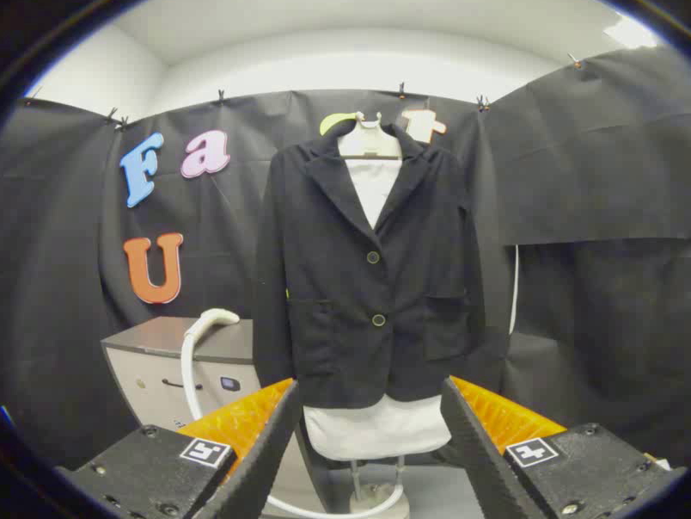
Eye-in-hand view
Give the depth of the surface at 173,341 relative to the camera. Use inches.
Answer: Approximately 21.6 inches.
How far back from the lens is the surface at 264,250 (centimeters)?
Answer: The depth is 49.6 centimeters.
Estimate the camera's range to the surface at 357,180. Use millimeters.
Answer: About 531 millimeters.
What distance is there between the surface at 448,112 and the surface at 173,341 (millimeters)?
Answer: 1437 millimeters
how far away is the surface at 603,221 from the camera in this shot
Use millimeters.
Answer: The surface at 603,221 sits about 511 millimeters away.
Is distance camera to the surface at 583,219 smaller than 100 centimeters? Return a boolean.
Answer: true
